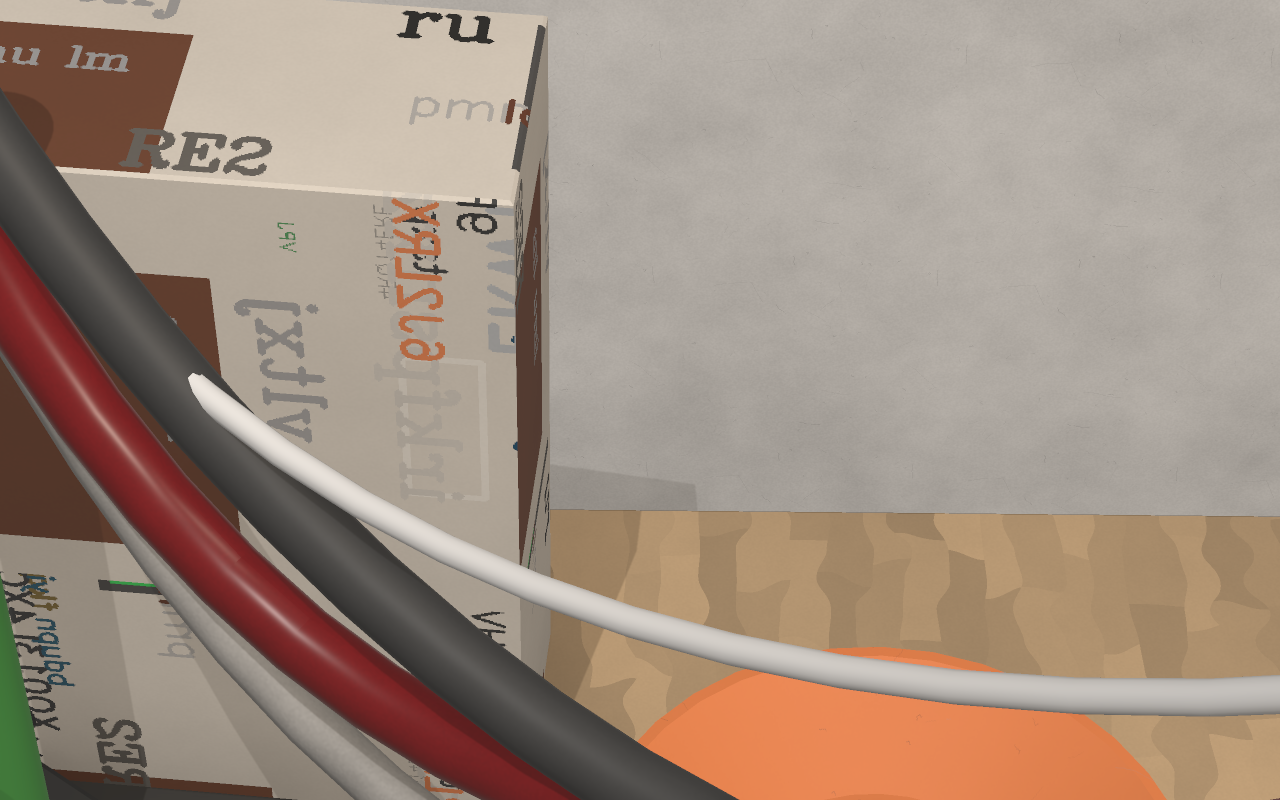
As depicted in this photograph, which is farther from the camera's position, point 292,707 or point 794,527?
point 794,527

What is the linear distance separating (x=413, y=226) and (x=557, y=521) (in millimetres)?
231

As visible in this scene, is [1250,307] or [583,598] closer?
[583,598]

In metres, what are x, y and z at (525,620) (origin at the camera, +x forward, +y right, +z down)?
(0.689, -0.028, 0.054)

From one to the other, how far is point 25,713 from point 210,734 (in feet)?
0.339

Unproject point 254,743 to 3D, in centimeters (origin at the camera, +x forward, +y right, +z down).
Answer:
(71.9, -9.8, 8.7)

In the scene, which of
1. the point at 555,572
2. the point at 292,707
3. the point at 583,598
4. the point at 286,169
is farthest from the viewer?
the point at 555,572

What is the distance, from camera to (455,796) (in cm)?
72.8

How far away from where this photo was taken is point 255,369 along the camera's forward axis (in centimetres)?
62.1

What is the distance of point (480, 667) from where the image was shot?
472 millimetres

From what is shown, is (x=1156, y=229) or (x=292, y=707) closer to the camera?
(x=292, y=707)

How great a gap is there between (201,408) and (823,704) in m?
0.302

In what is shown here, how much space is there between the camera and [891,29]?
825 mm

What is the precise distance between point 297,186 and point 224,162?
1.7cm

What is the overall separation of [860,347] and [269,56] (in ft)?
1.140

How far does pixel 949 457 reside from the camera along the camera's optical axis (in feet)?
3.137

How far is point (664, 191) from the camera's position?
87.0 cm

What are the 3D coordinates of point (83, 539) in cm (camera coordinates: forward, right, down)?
(66.8, -13.1, 3.3)

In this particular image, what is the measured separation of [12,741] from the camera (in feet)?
2.025

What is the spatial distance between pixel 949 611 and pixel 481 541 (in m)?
0.180

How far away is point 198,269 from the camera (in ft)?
1.973

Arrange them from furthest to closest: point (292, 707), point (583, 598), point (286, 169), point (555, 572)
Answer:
point (555, 572), point (286, 169), point (292, 707), point (583, 598)

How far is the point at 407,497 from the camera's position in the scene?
64.7cm
